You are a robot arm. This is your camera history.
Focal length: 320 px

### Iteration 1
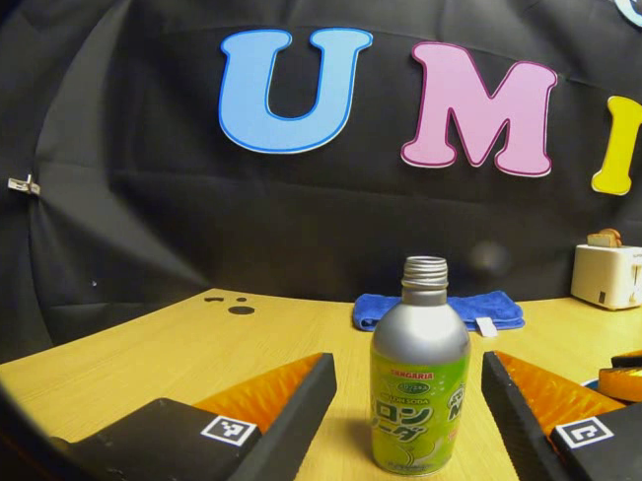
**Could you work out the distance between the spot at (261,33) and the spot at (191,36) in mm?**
200


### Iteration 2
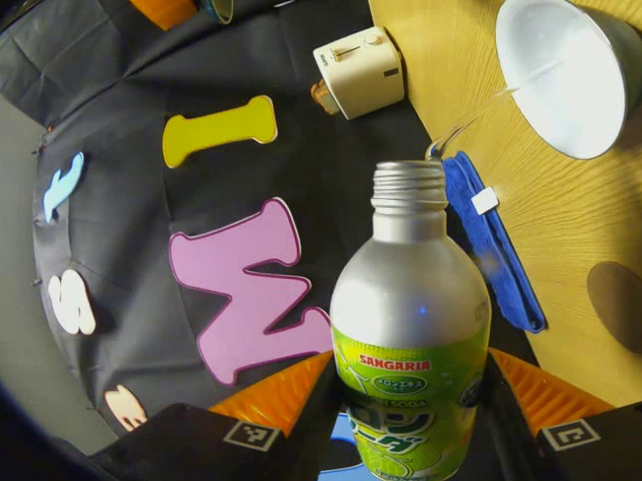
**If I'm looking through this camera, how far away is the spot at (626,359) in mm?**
161

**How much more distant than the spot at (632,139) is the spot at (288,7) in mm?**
703

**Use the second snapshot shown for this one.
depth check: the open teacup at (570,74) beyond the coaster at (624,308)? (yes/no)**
no


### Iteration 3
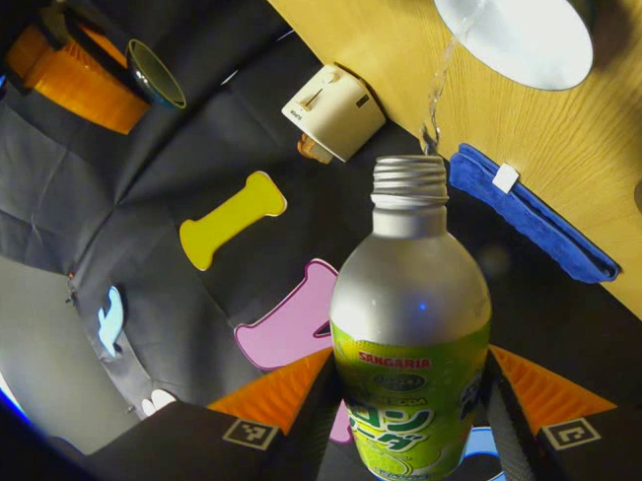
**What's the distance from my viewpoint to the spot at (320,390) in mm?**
108

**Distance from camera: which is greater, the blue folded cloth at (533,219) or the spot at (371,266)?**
blue folded cloth at (533,219)

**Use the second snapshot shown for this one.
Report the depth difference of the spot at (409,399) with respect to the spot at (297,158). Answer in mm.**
-597

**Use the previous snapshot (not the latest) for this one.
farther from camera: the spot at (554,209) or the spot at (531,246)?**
spot at (531,246)

